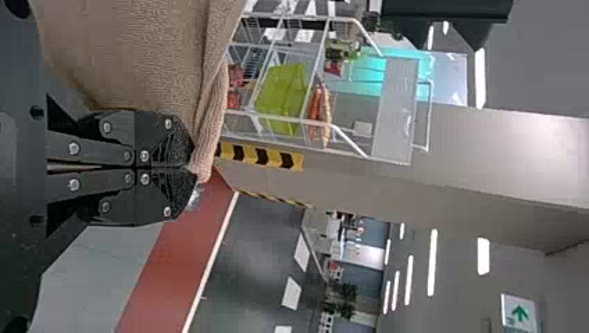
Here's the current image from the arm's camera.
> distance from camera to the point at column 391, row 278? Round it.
1087 cm
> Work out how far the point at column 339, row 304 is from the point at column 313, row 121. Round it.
1307 cm
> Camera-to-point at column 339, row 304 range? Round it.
1282 cm
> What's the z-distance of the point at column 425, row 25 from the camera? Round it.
187 cm
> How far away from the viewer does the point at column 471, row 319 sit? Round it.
361 cm
